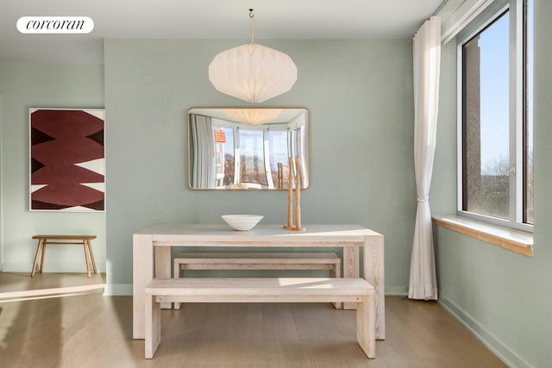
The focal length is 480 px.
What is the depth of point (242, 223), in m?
3.465
